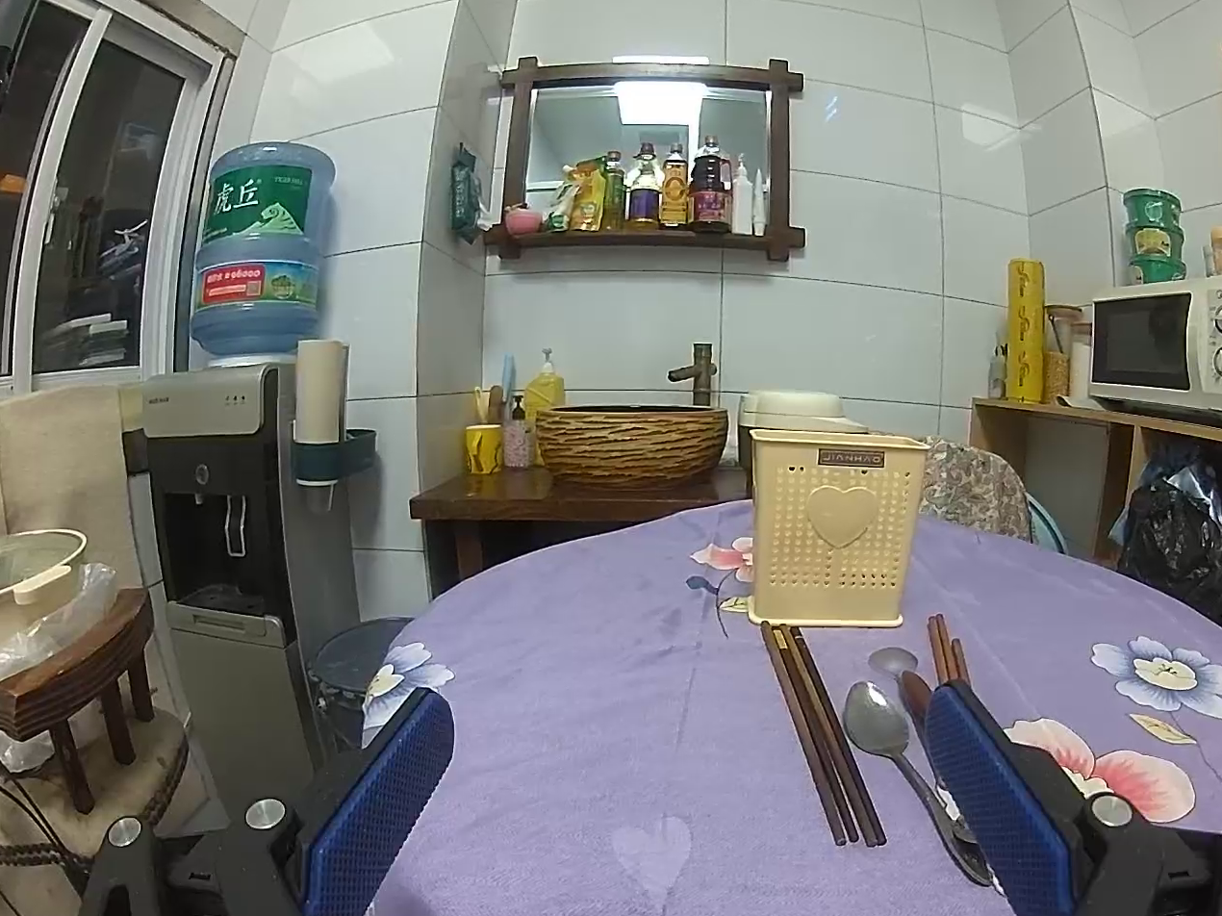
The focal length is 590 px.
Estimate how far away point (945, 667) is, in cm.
39.4
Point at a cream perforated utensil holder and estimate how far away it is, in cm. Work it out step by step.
Location: (833, 506)
Edge pixels: (753, 526), (913, 533)
Size in pixels = sqrt((913 - 753)^2 + (533 - 526)^2) = 160 px
True size ≈ 13.2 cm
Depth = focal length * true size / size in pixels = 590 * 13.2 / 160 = 48.7 cm
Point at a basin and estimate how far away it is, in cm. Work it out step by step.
Location: (609, 445)
Edge pixels: (539, 446), (724, 446)
Size in pixels = 724 - 539 = 185 px
True size ≈ 34.9 cm
Depth = focal length * true size / size in pixels = 590 * 34.9 / 185 = 111.3 cm
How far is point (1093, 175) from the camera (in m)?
1.016
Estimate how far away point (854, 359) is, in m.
1.427
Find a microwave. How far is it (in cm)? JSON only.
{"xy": [1165, 342], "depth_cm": 81.0}
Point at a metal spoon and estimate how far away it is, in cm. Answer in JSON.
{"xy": [877, 724], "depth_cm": 31.1}
